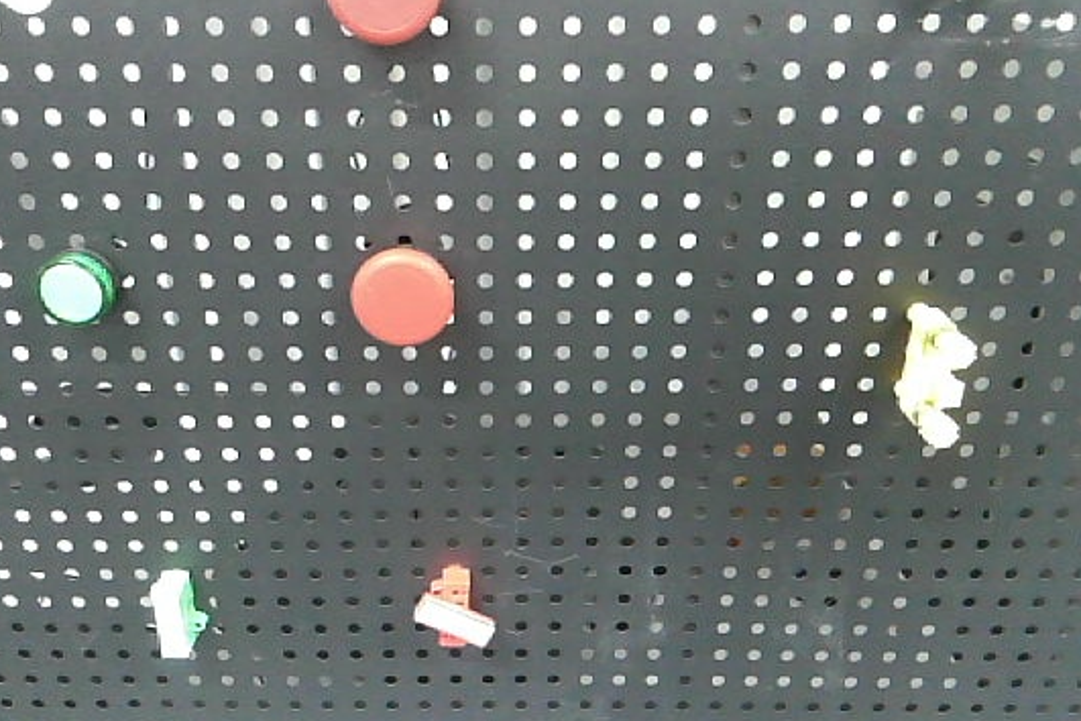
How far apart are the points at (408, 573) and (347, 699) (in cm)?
8.3
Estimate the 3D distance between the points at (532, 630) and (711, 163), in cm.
22.8
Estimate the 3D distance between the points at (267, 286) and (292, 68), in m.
0.083
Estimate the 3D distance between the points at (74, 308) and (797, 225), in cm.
28.3
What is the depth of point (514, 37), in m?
0.358
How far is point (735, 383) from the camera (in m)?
0.416
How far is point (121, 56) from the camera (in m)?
0.361
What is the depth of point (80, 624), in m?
0.476
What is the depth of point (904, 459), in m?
0.437
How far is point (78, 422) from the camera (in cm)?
42.9
